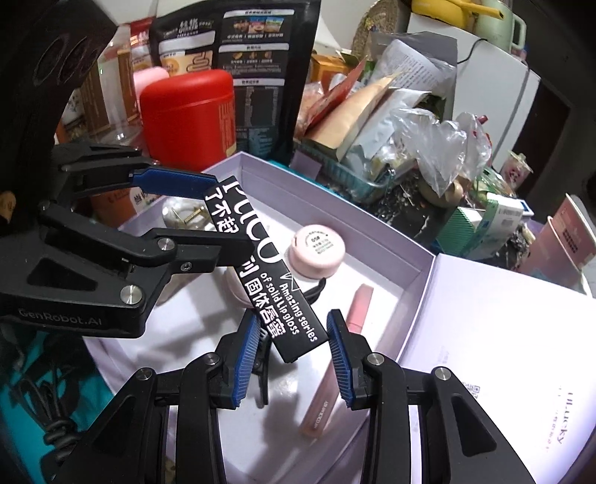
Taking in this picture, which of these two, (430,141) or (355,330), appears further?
(430,141)

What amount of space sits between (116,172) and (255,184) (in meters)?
0.16

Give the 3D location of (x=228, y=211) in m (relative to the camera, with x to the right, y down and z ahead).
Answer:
(-0.039, -0.026, 0.133)

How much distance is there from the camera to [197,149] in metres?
0.19

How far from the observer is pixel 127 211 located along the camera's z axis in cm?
18.4

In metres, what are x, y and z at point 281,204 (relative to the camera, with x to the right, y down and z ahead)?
(-0.014, -0.053, 0.243)

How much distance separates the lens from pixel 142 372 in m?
0.06

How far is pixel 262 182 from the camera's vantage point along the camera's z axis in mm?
239

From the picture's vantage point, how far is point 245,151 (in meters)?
0.28

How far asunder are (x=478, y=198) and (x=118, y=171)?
0.48m

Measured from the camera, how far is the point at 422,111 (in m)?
0.17

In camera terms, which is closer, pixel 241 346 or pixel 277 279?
pixel 241 346

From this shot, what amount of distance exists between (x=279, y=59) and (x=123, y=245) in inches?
10.54

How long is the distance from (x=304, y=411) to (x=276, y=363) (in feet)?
0.14

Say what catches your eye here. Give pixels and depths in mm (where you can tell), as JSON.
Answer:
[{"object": "pink round compact", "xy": [319, 250], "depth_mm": 199}, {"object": "partly hidden black clip", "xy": [261, 369], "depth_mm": 138}, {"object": "pink lip-gloss tube", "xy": [325, 399], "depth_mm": 135}, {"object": "black pouch", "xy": [238, 56]}, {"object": "hinged lid", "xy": [503, 335]}]

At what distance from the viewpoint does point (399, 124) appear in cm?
18.4

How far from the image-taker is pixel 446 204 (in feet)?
1.03

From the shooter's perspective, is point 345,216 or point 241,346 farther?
point 345,216
